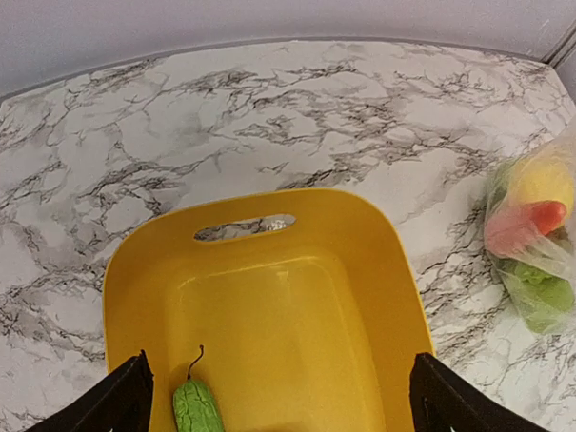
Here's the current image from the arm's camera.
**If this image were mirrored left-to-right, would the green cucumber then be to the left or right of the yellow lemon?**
right

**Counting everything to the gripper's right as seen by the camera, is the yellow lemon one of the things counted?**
yes

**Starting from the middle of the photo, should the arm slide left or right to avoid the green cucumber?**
right

